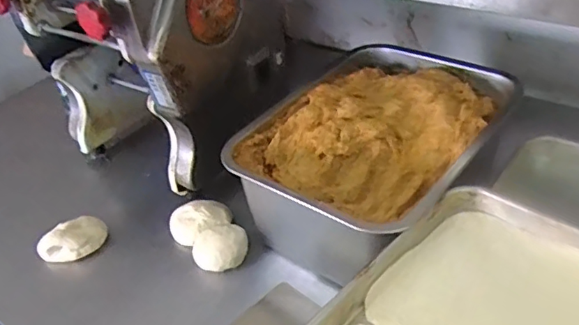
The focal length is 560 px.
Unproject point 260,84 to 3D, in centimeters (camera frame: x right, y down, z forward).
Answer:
(-4.5, -12.2, 86.1)

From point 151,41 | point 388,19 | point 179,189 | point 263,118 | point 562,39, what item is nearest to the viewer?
point 151,41

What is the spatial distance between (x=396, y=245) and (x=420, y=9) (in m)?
0.631

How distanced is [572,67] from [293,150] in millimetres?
555

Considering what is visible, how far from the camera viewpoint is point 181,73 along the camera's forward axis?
27.34 inches

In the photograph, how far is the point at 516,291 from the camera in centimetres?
50.0

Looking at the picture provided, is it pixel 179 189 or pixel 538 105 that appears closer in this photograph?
pixel 179 189

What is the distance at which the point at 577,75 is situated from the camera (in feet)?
3.107

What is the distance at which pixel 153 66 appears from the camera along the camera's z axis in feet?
2.239

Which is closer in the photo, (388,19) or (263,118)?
(263,118)

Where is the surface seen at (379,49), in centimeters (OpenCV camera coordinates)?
(13.6, -17.0, 84.1)

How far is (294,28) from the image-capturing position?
1.251m

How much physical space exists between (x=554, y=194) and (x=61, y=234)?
640mm

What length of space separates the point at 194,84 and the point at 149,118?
0.335 m

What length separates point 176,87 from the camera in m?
0.701

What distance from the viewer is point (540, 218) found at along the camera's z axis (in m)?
0.556

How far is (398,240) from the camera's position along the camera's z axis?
21.63 inches

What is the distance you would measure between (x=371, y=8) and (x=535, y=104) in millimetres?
360

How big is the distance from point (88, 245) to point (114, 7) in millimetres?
328

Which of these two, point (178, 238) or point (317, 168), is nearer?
point (317, 168)

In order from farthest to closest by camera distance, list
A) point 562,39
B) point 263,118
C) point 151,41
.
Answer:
1. point 562,39
2. point 263,118
3. point 151,41

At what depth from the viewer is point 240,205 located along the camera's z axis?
786 millimetres

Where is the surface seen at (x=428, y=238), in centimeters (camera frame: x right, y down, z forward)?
(14.0, 7.7, 56.1)
